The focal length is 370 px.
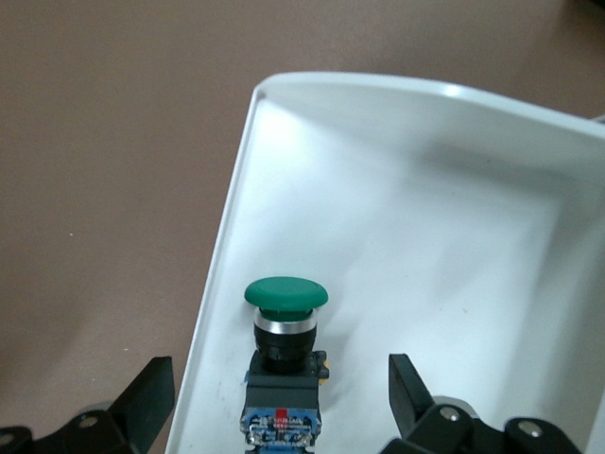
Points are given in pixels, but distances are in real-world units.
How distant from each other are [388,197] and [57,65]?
250mm

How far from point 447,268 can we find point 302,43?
184 mm

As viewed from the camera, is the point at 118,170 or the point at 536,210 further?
the point at 118,170

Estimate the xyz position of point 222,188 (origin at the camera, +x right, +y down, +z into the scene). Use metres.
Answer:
(-0.060, -0.029, 0.268)

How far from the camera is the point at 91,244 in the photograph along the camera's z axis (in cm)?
26.9

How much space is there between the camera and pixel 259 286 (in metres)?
0.168

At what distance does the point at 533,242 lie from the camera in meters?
0.194

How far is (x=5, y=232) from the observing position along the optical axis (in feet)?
0.876

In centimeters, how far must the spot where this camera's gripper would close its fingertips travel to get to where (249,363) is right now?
3.4

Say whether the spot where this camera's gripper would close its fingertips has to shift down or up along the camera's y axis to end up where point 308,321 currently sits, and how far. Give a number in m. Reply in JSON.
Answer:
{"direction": "up", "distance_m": 0.019}

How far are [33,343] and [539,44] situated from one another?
0.436 metres

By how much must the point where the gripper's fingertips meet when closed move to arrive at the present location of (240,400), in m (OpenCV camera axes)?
(-0.024, 0.033, 0.031)

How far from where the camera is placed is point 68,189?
0.265m

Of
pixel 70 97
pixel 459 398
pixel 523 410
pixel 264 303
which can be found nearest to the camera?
pixel 264 303

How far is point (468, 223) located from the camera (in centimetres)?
20.1

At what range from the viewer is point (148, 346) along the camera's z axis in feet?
0.905

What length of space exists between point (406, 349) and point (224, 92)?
0.210 meters

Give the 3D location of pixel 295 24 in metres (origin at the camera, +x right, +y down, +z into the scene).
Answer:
(-0.007, -0.146, 0.260)

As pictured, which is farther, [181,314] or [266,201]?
[181,314]

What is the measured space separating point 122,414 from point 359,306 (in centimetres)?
12.4

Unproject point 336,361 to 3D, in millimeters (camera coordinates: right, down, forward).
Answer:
(17, 73, 200)

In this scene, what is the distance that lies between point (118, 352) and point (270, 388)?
6.73 inches

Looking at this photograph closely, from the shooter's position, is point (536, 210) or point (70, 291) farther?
point (70, 291)

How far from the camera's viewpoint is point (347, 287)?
19.7cm

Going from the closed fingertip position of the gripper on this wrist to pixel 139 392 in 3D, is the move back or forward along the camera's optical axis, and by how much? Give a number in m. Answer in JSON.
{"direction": "back", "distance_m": 0.044}

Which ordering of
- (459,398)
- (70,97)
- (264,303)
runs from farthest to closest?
(70,97)
(459,398)
(264,303)

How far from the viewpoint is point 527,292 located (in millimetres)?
192
